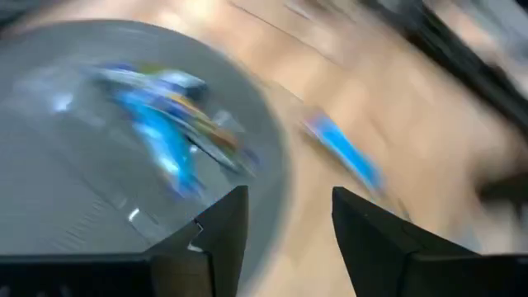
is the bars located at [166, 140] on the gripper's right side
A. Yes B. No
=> B. No
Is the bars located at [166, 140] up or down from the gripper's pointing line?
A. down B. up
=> A. down
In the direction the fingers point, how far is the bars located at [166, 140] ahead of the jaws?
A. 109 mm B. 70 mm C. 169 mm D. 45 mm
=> C. 169 mm
